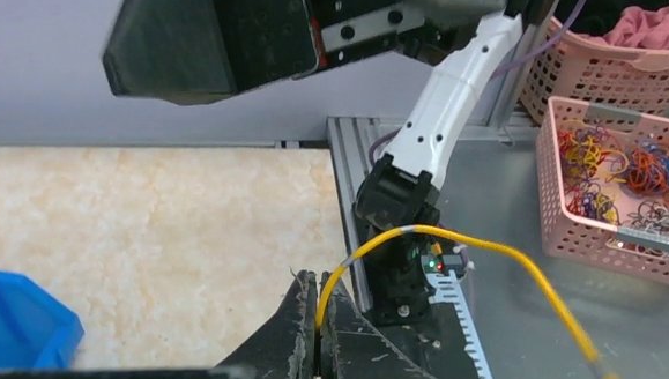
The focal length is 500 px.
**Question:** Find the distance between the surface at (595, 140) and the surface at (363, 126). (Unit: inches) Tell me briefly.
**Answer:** The surface at (595, 140) and the surface at (363, 126) are 14.1 inches apart.

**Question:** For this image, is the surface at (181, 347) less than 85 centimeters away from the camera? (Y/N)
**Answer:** Y

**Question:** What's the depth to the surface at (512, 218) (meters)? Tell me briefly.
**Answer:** In camera coordinates, the surface at (512, 218) has a depth of 0.725 meters.

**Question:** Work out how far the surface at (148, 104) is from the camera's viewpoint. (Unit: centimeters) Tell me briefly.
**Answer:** The distance between the lens and the surface at (148, 104) is 79.3 centimeters.

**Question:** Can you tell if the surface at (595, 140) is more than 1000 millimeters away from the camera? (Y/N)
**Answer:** N

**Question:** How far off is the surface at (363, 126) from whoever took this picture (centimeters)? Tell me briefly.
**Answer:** From the lens, the surface at (363, 126) is about 86.0 centimeters away.

